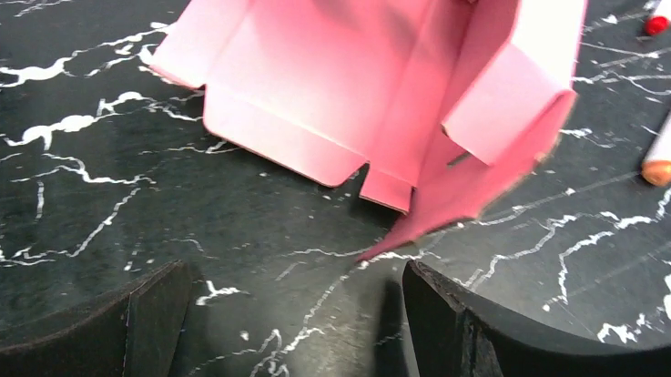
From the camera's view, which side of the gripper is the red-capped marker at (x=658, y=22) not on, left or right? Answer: left
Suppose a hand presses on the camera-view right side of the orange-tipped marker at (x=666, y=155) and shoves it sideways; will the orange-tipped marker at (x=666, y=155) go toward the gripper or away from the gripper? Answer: toward the gripper
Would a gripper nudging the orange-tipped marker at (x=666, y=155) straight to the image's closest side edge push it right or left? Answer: right
